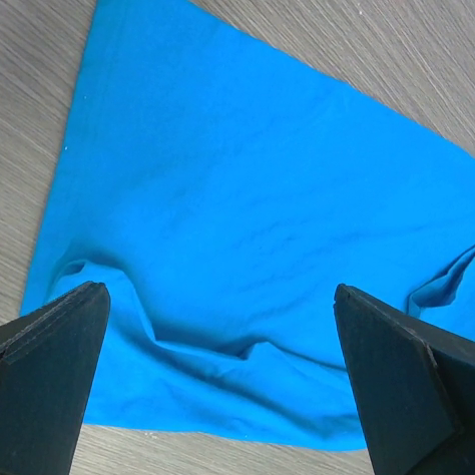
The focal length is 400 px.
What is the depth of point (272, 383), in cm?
36.1
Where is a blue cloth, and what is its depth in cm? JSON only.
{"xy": [231, 182], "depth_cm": 30.9}
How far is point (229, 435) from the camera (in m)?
0.354
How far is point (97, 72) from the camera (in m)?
0.260
